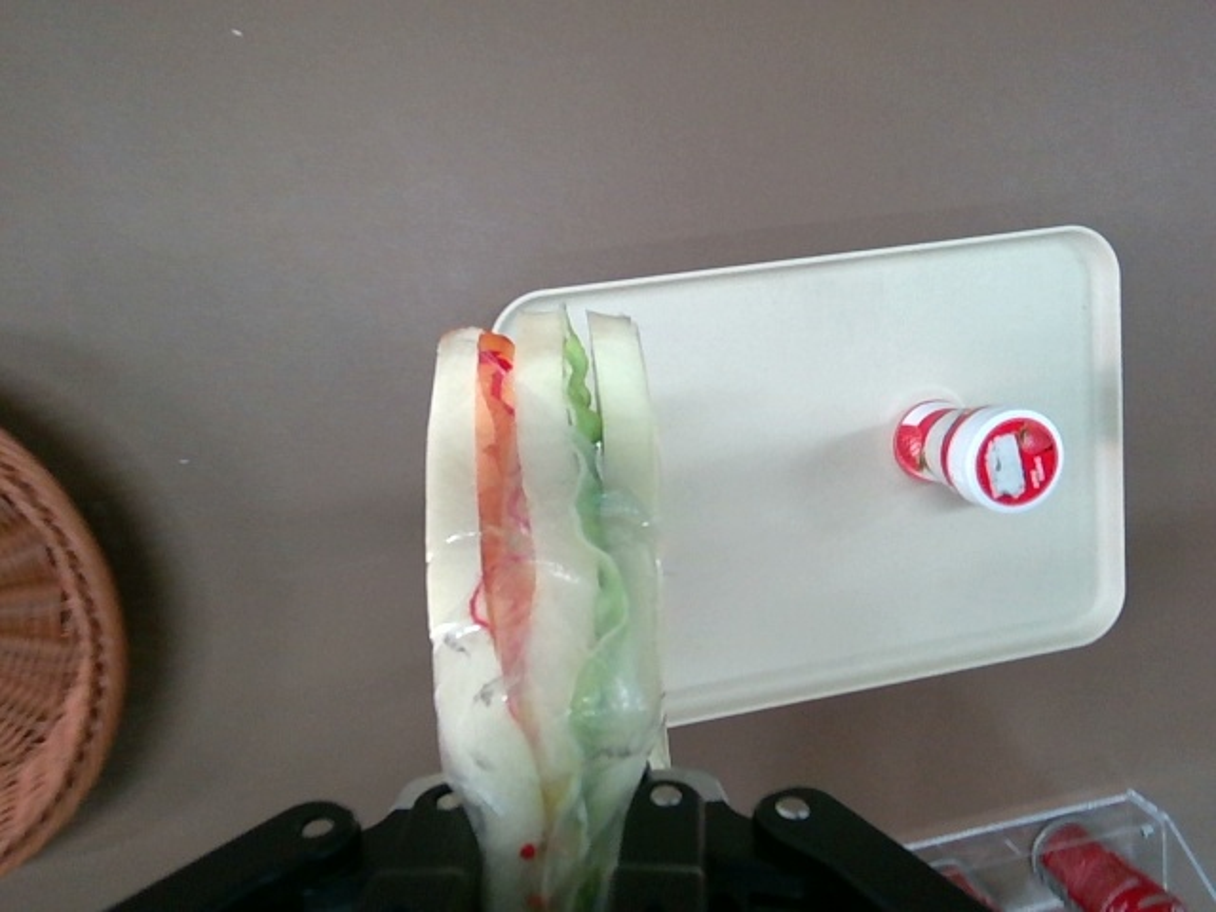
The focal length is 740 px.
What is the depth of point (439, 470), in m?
0.133
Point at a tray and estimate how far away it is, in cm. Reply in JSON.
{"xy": [817, 553], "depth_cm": 45.1}
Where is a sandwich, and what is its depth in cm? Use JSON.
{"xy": [548, 610], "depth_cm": 12.0}
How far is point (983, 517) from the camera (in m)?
0.463
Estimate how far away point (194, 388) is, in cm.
39.4
